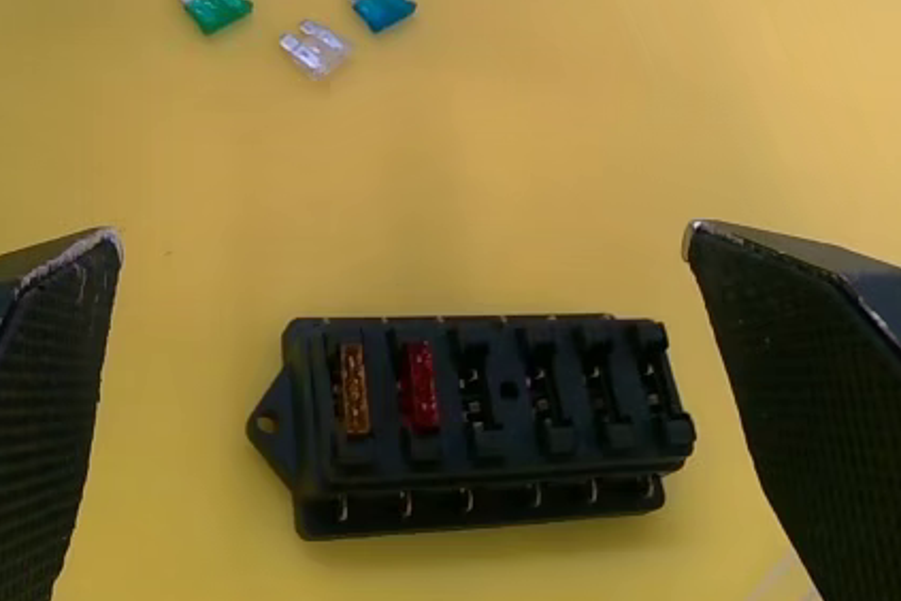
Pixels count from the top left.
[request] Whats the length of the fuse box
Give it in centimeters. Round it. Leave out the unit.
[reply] 10
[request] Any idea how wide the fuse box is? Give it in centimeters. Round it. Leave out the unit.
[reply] 5
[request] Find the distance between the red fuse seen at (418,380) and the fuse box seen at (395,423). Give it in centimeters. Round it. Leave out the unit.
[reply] 1
